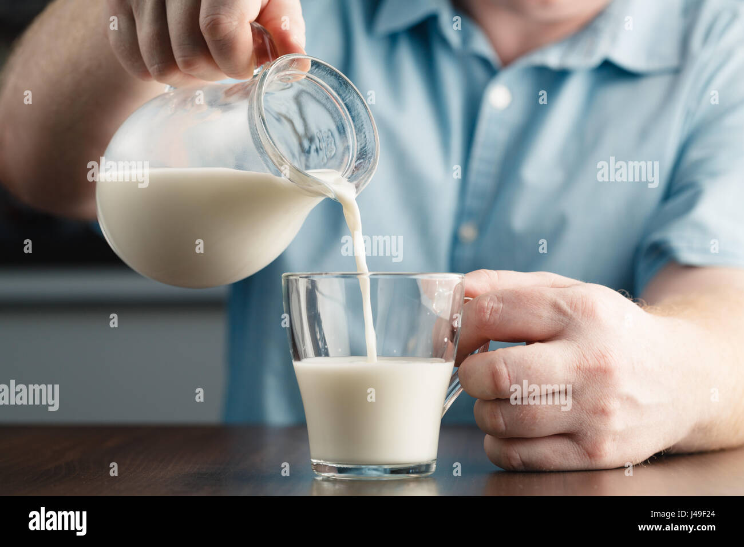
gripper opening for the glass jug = 3.8 inches.
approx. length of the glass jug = 5.9 inches.
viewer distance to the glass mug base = 22.0 inches.
